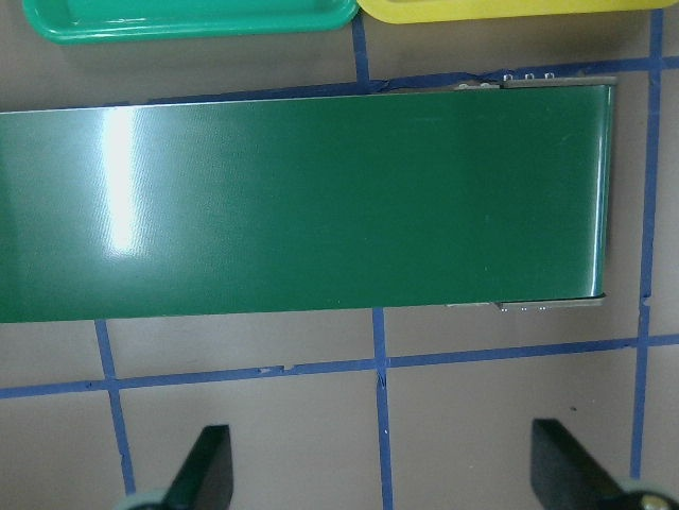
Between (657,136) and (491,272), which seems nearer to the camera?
(491,272)

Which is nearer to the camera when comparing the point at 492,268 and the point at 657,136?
the point at 492,268

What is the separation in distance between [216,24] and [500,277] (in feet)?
0.91

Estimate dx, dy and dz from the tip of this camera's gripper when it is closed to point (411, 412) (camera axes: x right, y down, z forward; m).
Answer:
(0.053, 0.089, 0.298)

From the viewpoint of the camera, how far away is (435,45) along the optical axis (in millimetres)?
392

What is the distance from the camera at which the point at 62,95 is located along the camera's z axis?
15.62 inches

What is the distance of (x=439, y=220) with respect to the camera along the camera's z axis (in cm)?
35.2

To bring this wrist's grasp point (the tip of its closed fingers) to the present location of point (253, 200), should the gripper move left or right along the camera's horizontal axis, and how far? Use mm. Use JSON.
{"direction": "left", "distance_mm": 74}

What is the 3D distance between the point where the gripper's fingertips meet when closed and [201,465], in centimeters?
6.1

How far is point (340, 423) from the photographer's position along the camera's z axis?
46.0 centimetres

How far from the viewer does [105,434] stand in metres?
0.46

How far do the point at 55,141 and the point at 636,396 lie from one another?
1.737 feet

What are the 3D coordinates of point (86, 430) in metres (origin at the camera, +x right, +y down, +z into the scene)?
(-0.238, 0.164, 0.459)

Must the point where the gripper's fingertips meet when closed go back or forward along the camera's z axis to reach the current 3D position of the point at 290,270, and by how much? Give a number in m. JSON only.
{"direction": "forward", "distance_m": 0.198}

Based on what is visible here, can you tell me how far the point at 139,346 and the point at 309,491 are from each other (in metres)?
0.21

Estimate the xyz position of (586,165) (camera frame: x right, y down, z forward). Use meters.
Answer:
(0.171, -0.063, 0.345)

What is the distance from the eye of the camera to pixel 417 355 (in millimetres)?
447

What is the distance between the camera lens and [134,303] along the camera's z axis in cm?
36.1

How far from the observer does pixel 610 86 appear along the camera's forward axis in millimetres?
336

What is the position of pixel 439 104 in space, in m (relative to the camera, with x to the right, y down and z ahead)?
(0.067, -0.102, 0.335)

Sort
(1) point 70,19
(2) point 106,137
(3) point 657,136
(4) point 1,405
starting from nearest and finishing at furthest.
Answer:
(2) point 106,137, (1) point 70,19, (3) point 657,136, (4) point 1,405

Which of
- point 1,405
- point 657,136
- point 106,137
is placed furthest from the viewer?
point 1,405

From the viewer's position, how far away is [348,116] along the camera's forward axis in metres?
0.34

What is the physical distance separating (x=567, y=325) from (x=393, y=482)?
0.22 meters

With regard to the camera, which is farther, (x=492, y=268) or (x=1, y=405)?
(x=1, y=405)

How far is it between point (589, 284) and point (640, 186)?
12.1 centimetres

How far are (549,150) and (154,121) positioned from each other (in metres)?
0.27
